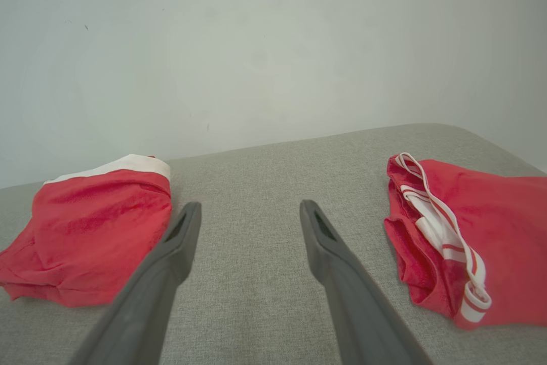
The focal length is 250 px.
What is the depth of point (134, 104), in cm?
56.2
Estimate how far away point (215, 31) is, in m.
0.483
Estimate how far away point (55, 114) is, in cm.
57.0
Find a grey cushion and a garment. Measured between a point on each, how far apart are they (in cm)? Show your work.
Grey cushion: pixel (250, 318), depth: about 19.1 cm
Garment: pixel (68, 262), depth: about 20.9 cm
Offset in the image plane: about 16.1 cm
Depth offset = 20.9 - 19.1 = 1.8 cm
Straight-line distance = sqrt(offset in the image plane^2 + depth offset^2) = sqrt(16.1^2 + 1.8^2) = 16.2 cm
